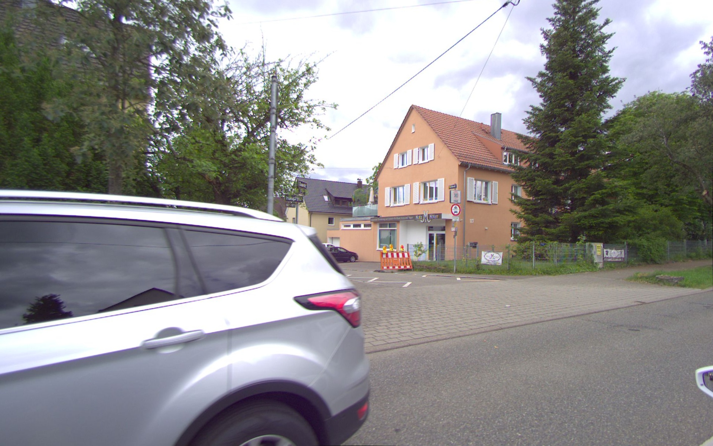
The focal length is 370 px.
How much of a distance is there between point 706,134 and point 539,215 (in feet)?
30.4

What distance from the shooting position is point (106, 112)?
403 cm

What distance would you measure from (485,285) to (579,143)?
44.8 ft

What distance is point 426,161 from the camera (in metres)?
28.3

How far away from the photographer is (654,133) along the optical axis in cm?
1981

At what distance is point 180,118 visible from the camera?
14.3 feet

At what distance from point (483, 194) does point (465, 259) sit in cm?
987

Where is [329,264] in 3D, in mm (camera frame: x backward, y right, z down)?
(-2201, -177, 223)

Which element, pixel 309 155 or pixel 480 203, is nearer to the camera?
pixel 309 155

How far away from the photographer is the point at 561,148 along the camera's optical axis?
759 inches

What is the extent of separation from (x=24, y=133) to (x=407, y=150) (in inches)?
1012

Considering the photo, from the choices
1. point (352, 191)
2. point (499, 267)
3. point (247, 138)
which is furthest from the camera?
point (352, 191)

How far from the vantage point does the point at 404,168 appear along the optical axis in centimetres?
3042

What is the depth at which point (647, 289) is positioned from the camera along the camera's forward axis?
10.3 metres

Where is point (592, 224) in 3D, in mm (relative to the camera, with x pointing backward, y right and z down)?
(-18513, 11817, -70)

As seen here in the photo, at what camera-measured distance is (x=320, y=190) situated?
5336 centimetres

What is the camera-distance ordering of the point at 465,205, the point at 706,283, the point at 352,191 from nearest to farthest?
the point at 706,283, the point at 465,205, the point at 352,191

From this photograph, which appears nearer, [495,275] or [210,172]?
[210,172]

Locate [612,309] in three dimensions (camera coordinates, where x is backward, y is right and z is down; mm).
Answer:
(-7789, 5402, 1716)

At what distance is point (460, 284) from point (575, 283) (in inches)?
158

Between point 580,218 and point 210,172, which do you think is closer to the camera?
point 210,172

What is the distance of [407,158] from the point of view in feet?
98.8

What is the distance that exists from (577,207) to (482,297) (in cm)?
1375
